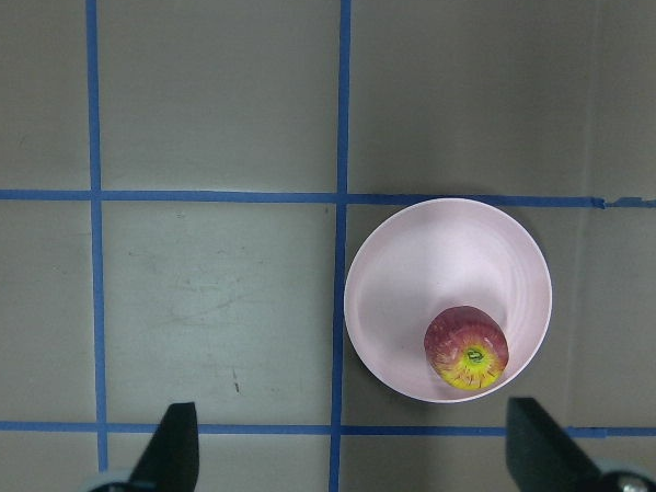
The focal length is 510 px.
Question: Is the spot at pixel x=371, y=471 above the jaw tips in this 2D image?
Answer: No.

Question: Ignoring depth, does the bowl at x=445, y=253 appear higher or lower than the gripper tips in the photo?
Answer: The bowl at x=445, y=253 is higher in the photo.

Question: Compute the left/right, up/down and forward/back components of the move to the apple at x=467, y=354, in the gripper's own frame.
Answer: Shift 126 mm right, 81 mm down and 276 mm forward.

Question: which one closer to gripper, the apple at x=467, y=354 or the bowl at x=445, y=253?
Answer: Should be the apple.

